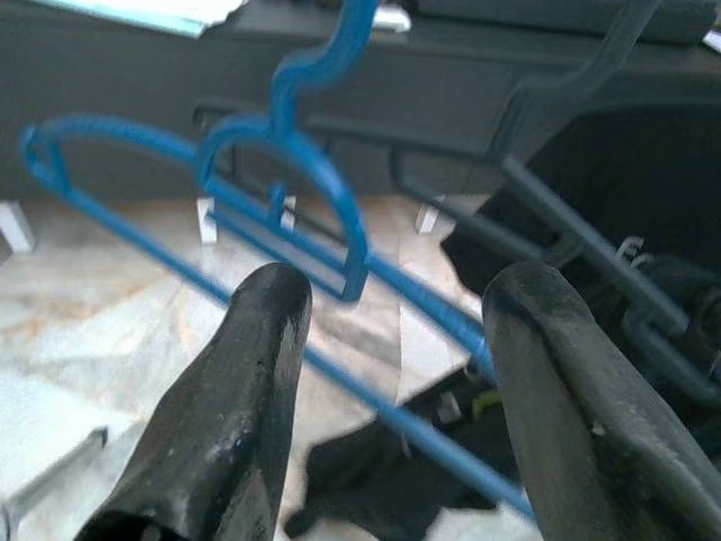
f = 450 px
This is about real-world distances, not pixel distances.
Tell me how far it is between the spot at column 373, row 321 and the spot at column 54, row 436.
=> 0.606 metres
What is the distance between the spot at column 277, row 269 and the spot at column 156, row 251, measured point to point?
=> 0.155 metres
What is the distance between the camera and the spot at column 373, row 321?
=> 0.976 metres
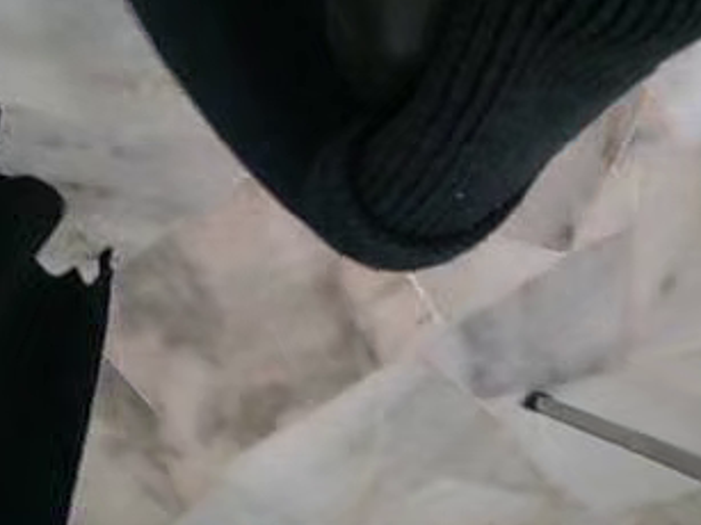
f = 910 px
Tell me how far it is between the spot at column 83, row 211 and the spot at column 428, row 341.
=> 0.388 metres
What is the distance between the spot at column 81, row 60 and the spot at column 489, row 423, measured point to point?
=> 0.629 metres
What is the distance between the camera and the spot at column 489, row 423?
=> 1.100 metres
